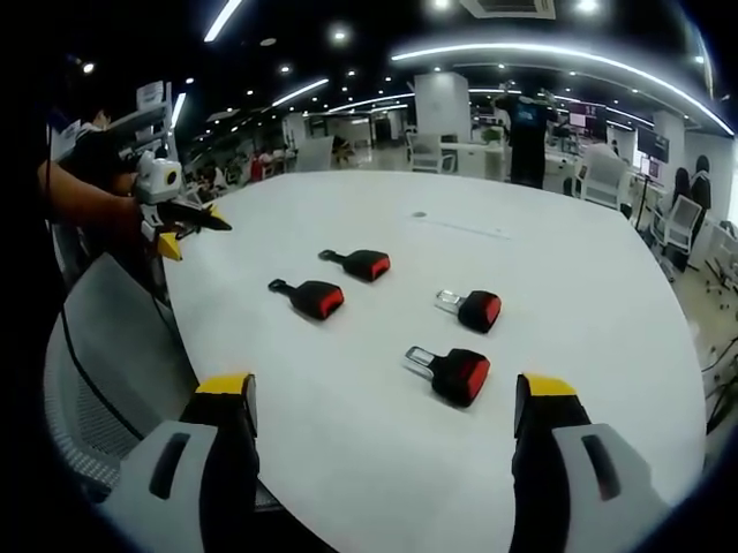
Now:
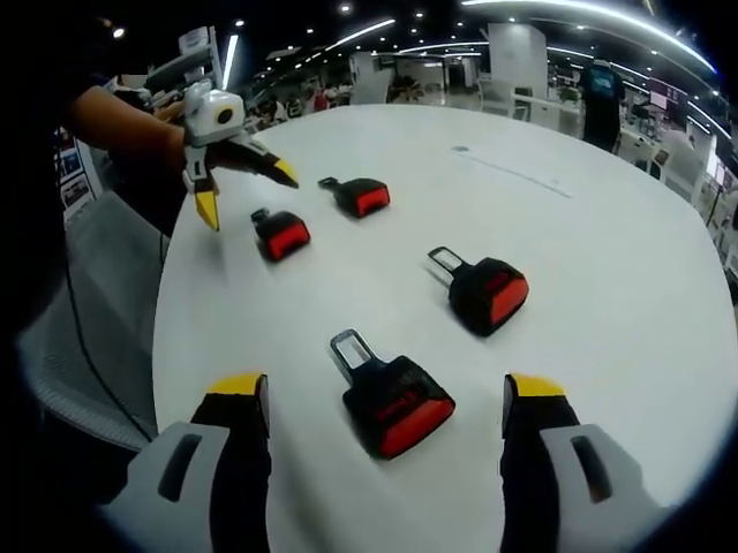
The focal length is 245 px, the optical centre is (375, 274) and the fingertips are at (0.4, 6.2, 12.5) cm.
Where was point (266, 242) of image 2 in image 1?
[316, 306]
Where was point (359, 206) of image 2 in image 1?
[372, 272]
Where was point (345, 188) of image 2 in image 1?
[355, 259]
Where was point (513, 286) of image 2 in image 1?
[493, 301]
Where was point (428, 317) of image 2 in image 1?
[450, 331]
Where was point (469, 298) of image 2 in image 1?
[473, 311]
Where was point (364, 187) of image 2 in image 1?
[372, 257]
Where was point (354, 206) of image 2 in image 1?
[368, 273]
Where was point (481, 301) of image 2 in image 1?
[480, 313]
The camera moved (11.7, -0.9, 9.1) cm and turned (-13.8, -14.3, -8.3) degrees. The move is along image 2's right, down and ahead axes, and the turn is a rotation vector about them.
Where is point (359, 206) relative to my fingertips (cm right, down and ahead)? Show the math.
Match in image 1: (372, 272)
Lens distortion: small
Without the rotation = (372, 272) rotated by (13.8, 14.3, 8.3) degrees = (440, 215)
Disparity in x = 440 − 359 = 81 px
Pixels from centre = 440 − 375 = 65 px
Depth = (focal length × move right − pixels from centre × move ahead) / disparity = (245 × 11.7 − 65 × 9.1) / 81 = (2866.5 − 591.5) / 81 = 2275 / 81 = 28.1 cm
Right of the camera ≈ -1.9 cm
Down from the camera ≈ -8.0 cm
Offset = (right, down, depth) − fingertips = (-1.9, -8.0, 28.1) − (0.4, 6.2, 12.5) = (-2.3, -14.2, 15.6) cm
Is that point where the fingertips would close? no
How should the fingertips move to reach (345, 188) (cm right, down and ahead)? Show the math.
Match in image 1: (355, 259)
Lens distortion: small
Without the rotation = (355, 259) rotated by (13.8, 14.3, 8.3) degrees = (424, 199)
Disparity in x = 424 − 345 = 79 px
Pixels from centre = 424 − 375 = 49 px
Depth = (focal length × move right − pixels from centre × move ahead) / disparity = (245 × 11.7 − 49 × 9.1) / 79 = (2866.5 − 445.9) / 79 = 2420.6 / 79 = 30.6 cm
Right of the camera ≈ -4.0 cm
Down from the camera ≈ -11.3 cm
Offset = (right, down, depth) − fingertips = (-4.0, -11.3, 30.6) − (0.4, 6.2, 12.5) = (-4.4, -17.5, 18.1) cm
Is that point where the fingertips would close? no
